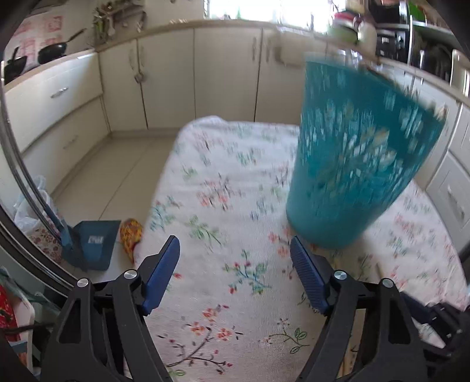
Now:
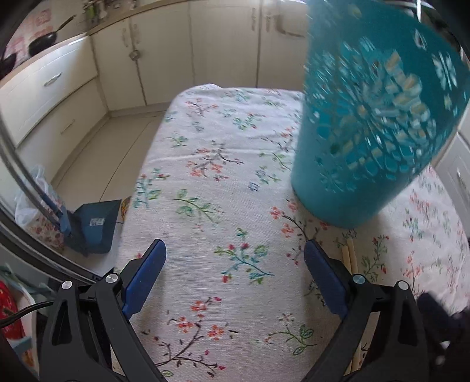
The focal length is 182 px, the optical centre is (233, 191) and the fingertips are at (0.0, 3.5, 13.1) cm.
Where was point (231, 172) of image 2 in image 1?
[235, 202]
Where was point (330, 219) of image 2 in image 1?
[319, 242]
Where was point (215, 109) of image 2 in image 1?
[219, 143]
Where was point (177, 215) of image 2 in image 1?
[190, 237]
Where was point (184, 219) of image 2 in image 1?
[196, 241]
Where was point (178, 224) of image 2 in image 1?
[191, 245]
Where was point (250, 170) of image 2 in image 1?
[251, 201]
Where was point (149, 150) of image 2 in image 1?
[162, 179]
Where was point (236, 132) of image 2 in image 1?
[239, 166]
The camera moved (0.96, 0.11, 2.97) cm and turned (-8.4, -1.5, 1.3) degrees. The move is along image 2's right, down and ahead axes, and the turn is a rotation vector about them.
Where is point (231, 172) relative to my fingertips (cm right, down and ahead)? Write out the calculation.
Same point in image 1: (235, 202)
Lens distortion: small
Corrected for the turn = (235, 202) rotated by (8.4, 1.5, -1.3) degrees = (240, 175)
Shift in x = 240 - 231 = 9 px, too small to triangulate
Depth: about 17.4 cm
Right of the camera = (x - centre x) * depth / focal length = (231 - 233) * 17.4 / 182 = -0.2 cm
Down from the camera = (y - centre y) * depth / focal length = (172 - 191) * 17.4 / 182 = -1.8 cm
From the fingertips = (right, down, depth) - fingertips = (-0.2, -1.8, 17.4) - (0.0, 3.5, 13.1) = (-0.2, -5.3, 4.3) cm
Between the fingers? no
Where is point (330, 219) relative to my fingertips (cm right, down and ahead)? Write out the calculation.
Same point in image 1: (319, 242)
Lens distortion: too large to triangulate
Depth: about 13.6 cm
Right of the camera: about 8.2 cm
Down from the camera: about 2.4 cm
From the fingertips = (right, down, depth) - fingertips = (8.2, 2.4, 13.6) - (0.0, 3.5, 13.1) = (8.2, -1.1, 0.5) cm
Between the fingers? no
